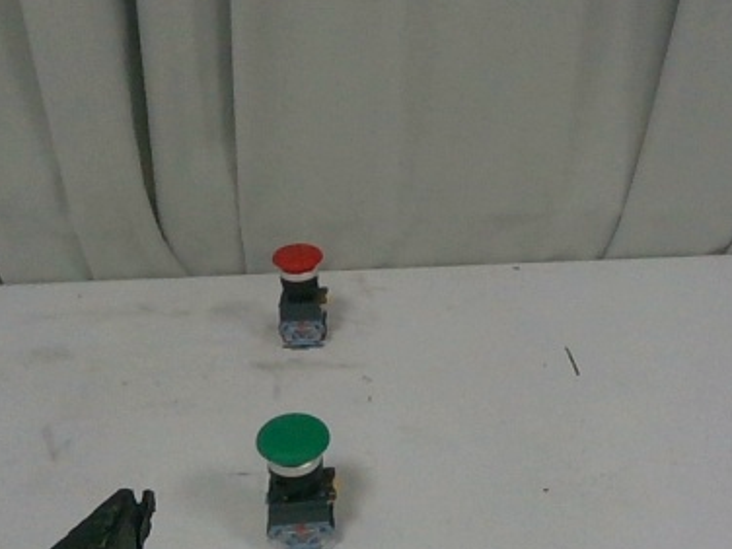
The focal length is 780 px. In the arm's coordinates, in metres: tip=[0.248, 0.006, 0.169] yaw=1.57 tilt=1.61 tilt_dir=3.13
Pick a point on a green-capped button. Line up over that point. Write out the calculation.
Green-capped button: at (294, 440)
Where the gripper would land: below the image
Gap right in the image ≈ -0.051 m
Gap up in the image ≈ 0.248 m
Image right, in the arm's axes = (cos(yaw), sin(yaw)) = (cos(1.57), sin(1.57)) = (0.001, 1.000)
Image up, in the arm's axes = (-sin(yaw), cos(yaw)) = (-1.000, 0.001)
Move = gap right × image right + gap up × image up = -0.051 × (0.001, 1.000) + 0.248 × (-1.000, 0.001) = (-0.248, -0.051) m
Target = tip + move = (0.248, 0.006) + (-0.248, -0.051) = (0.000, -0.045) m
Length of the move = √((-0.248)² + (-0.051)²) = 0.253 m
Lined up already (within 0.02 m)? 0.253 ≥ 0.02, so no
